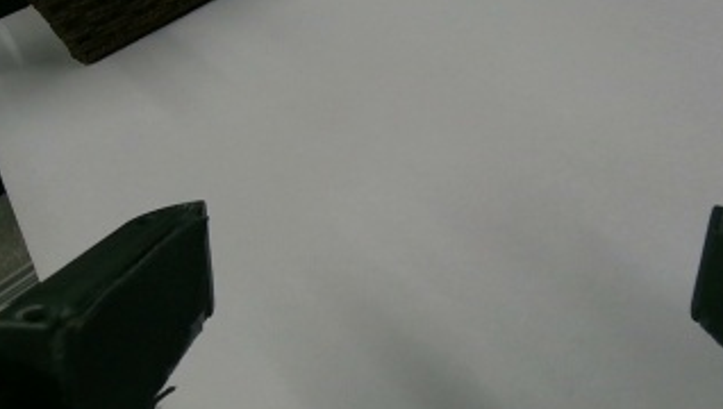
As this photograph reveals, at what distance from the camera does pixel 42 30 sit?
447 millimetres

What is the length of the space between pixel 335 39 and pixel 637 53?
180 mm

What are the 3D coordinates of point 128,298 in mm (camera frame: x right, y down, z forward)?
(-31, 13, 70)

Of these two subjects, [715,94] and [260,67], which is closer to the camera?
[715,94]

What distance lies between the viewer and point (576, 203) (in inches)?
7.53

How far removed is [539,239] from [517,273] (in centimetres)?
1.7

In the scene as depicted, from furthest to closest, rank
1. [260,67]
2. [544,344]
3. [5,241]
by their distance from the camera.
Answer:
[5,241], [260,67], [544,344]

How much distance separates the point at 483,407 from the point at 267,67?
0.24 metres

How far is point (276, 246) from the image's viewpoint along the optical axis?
22.3 centimetres

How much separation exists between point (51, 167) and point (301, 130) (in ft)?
0.53

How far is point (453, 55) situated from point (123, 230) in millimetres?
228

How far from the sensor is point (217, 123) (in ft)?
0.97

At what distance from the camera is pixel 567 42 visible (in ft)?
0.83

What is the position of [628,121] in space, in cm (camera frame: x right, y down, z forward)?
(11.9, -3.7, 20.9)

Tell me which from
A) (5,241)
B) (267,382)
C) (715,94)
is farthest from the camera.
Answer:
(5,241)

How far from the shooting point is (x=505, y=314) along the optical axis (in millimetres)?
172

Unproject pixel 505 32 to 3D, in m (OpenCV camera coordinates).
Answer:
(0.083, -0.099, 0.274)

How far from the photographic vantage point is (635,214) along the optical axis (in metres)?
0.18

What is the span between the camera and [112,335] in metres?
0.07

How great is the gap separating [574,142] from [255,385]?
0.16m

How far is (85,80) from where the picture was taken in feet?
1.22

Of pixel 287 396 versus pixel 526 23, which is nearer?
pixel 287 396

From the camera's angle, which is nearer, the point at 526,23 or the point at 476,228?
the point at 476,228
